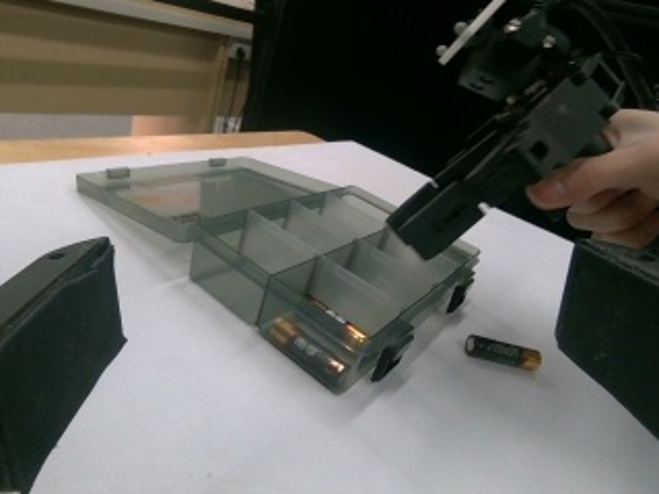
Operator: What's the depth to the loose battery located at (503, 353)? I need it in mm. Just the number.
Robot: 306
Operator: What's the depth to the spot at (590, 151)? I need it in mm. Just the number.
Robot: 239
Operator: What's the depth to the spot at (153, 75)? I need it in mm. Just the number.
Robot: 1570
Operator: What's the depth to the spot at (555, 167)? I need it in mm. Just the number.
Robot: 236
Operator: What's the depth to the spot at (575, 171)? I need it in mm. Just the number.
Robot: 236
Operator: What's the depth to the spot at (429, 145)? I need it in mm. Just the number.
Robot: 1051
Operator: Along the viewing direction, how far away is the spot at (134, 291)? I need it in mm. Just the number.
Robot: 256
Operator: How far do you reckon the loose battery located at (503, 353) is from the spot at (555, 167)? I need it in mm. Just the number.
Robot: 131
